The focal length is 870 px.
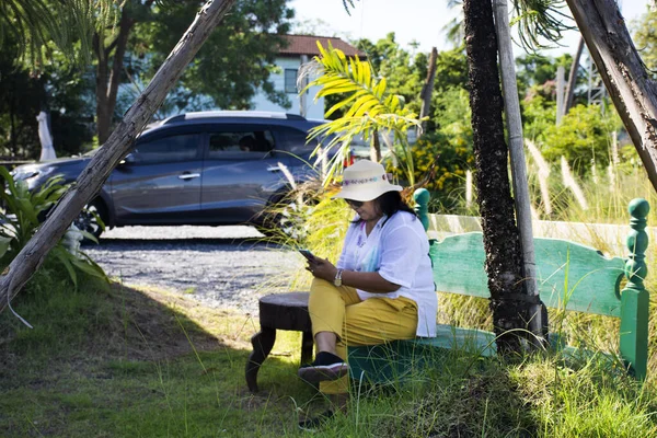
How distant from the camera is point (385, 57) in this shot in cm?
4531

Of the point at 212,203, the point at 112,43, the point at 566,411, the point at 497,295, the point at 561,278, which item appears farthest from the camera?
the point at 112,43

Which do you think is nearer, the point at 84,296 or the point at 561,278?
the point at 561,278

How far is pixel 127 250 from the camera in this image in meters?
11.4

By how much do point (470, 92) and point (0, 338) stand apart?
134 inches

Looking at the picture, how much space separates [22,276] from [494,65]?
6.94 ft

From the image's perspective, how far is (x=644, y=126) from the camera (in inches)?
115

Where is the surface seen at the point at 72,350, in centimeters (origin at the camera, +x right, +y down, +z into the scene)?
(-163, 84, 556)

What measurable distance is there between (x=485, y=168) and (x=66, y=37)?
8.52 feet

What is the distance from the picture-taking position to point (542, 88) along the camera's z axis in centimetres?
4403

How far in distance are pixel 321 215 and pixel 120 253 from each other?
4.90 meters

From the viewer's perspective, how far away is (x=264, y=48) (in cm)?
2494

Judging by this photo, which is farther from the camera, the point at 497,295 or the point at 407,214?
the point at 407,214

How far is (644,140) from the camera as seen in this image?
2.92 meters

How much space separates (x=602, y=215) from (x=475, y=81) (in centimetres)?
277

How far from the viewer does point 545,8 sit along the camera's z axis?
14.7ft

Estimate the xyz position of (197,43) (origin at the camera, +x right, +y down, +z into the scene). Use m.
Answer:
(-0.52, -0.70, 3.47)

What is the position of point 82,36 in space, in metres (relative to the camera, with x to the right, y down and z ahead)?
(-1.30, -0.96, 4.59)

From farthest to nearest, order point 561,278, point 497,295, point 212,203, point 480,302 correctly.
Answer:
point 212,203 > point 480,302 > point 561,278 > point 497,295

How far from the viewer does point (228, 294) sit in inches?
314

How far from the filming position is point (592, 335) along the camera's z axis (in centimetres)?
462

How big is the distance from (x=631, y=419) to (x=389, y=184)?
1947mm

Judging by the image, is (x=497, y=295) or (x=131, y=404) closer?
(x=497, y=295)
